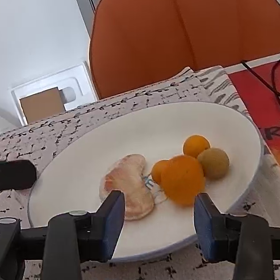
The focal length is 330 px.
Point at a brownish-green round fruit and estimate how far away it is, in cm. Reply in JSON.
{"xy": [213, 163], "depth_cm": 26.8}
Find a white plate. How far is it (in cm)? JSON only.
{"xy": [237, 116], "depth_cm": 29.0}
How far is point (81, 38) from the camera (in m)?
1.664
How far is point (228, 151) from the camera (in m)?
0.279
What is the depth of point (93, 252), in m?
0.090
